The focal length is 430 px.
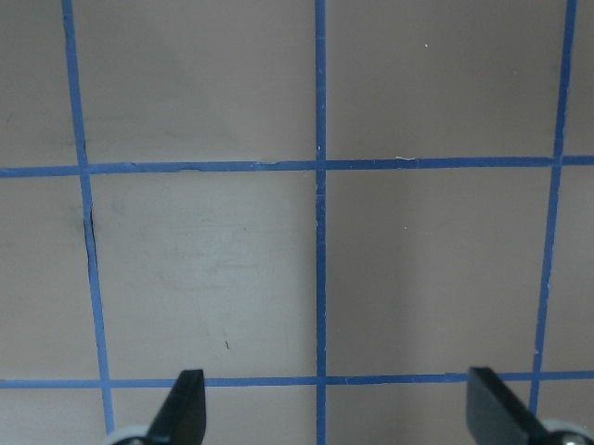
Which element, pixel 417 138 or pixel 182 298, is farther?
pixel 182 298

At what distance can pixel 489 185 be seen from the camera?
44.3 cm

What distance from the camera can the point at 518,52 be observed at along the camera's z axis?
420mm

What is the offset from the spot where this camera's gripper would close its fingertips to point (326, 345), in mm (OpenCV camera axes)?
(16, 78, 313)

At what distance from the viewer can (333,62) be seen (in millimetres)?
421

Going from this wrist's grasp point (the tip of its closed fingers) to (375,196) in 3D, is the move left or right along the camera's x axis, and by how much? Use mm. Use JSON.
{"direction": "right", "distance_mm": 65}

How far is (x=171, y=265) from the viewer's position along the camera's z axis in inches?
17.98

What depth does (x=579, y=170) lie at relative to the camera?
1.446 feet

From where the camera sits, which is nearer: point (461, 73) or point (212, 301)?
point (461, 73)

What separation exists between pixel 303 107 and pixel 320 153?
0.049 meters

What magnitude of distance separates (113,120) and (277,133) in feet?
0.538

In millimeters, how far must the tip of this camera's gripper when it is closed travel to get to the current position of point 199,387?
50

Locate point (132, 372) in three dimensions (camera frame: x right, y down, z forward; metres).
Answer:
(-0.188, 0.168, 0.478)

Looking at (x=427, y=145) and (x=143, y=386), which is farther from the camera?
(x=143, y=386)

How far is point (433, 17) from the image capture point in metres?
0.414

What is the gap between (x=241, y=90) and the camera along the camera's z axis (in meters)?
0.425

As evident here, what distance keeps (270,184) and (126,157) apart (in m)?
0.148

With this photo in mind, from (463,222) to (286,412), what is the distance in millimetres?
288

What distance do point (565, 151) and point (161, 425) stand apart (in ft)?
1.524

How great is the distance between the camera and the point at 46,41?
0.415 m

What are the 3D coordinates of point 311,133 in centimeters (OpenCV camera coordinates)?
(1.0, -8.9, 43.3)

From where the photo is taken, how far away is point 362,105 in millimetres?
428

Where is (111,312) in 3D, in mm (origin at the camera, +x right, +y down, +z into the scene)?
(-205, 99, 465)

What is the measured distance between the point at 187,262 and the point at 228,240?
50 mm

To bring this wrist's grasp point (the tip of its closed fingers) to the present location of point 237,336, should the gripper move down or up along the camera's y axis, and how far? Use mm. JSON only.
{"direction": "down", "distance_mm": 68}
